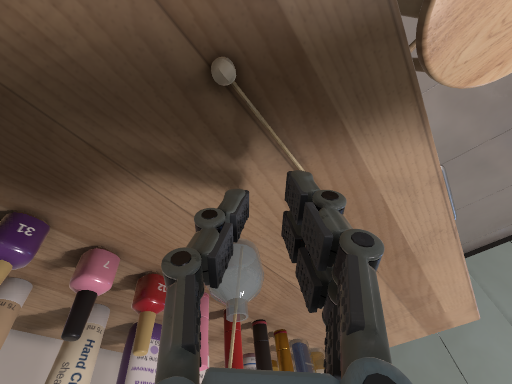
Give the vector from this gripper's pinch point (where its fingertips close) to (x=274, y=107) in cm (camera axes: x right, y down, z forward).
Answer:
(0.6, -6.3, 1.3)

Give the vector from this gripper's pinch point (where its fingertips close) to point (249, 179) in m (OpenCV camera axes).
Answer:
(-0.011, -0.020, 0.049)

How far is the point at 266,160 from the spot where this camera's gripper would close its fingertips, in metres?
0.051

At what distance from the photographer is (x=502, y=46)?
1.577 feet

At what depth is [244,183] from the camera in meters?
0.196

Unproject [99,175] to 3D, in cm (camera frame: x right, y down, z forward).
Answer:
(-10.7, -1.1, 17.7)

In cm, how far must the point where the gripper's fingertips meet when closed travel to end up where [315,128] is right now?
6.8

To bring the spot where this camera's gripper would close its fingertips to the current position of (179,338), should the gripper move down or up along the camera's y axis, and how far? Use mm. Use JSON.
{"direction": "down", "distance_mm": 30}

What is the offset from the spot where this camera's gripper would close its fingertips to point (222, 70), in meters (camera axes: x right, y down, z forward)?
(-0.023, -0.072, -0.015)

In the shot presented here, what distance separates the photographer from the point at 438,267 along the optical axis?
12.74 inches

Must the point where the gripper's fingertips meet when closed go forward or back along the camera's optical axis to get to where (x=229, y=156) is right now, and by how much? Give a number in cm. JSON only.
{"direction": "forward", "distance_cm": 3.3}

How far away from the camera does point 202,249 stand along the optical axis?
104mm

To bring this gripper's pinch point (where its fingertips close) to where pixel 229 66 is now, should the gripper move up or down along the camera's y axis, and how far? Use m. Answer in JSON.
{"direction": "up", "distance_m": 0.075}

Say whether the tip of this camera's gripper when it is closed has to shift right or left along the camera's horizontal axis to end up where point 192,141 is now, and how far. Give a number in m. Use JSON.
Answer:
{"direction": "left", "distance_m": 0.047}

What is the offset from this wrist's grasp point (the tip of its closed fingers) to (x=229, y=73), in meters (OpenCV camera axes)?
(-0.019, -0.072, -0.013)

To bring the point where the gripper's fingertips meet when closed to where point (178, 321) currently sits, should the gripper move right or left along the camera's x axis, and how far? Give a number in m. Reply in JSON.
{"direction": "left", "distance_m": 0.029}

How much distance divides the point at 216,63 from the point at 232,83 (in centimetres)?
1.3

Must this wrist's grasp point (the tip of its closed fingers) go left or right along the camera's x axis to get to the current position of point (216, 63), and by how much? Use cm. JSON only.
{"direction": "left", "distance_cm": 2.6}
